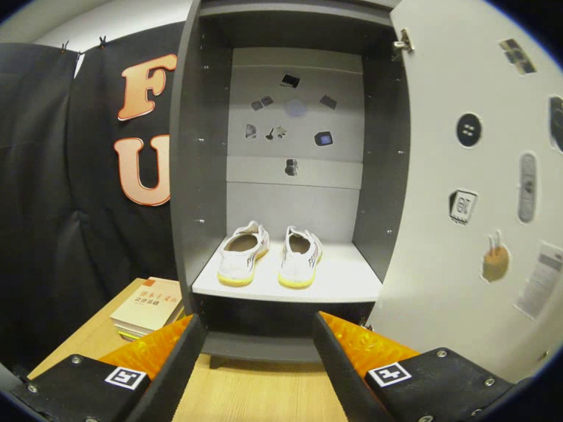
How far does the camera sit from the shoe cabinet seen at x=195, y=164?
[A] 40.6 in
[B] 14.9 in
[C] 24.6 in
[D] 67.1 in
B
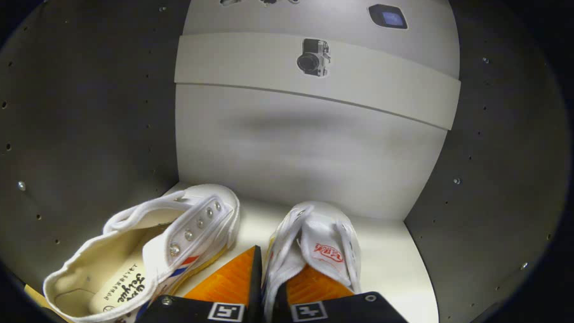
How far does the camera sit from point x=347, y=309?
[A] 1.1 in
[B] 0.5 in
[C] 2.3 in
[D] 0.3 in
C
